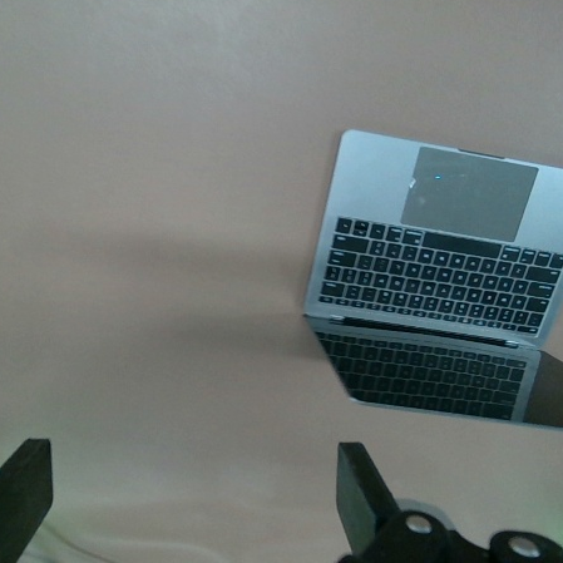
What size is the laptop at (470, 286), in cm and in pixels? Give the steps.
True size ≈ 30.1 cm
Edges: (315, 254), (560, 305)
Size in the image = √((560 - 315)² + (305 - 254)²) = 250 px
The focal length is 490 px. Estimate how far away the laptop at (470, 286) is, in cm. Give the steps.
Distance from the camera = focal length · true size / size in the image = 490 · 30.1 / 250 = 59.0 cm
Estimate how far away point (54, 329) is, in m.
0.561
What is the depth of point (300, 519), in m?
0.651
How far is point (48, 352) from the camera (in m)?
0.570
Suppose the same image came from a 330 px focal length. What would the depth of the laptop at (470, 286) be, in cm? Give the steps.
Distance from the camera = focal length · true size / size in the image = 330 · 30.1 / 250 = 39.7 cm
